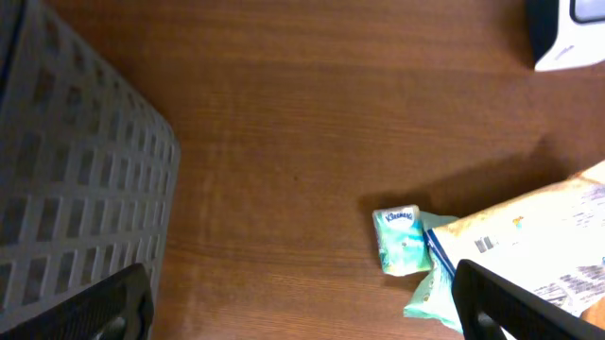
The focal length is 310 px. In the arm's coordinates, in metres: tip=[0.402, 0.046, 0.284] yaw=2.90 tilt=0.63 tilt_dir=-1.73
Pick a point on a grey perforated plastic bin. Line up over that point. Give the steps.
Grey perforated plastic bin: pixel (91, 150)
Where the gripper would land: (317, 237)
Offset right in the picture ≈ -0.162 m
Offset up in the picture ≈ 0.068 m
Picture right, in the arm's axes = (cos(yaw), sin(yaw)) = (cos(2.90), sin(2.90)) = (-0.971, 0.239)
Picture up, in the arm's axes = (-sin(yaw), cos(yaw)) = (-0.239, -0.971)
Move = offset right × picture right + offset up × picture up = -0.162 × (-0.971, 0.239) + 0.068 × (-0.239, -0.971) = (0.141, -0.105) m
Goal = tip + move = (0.402, 0.046) + (0.141, -0.105) = (0.543, -0.059) m
Length of the move = √(0.141² + (-0.105)²) = 0.176 m
Lined up before moving (within 0.02 m)? 0.176 ≥ 0.02, so no
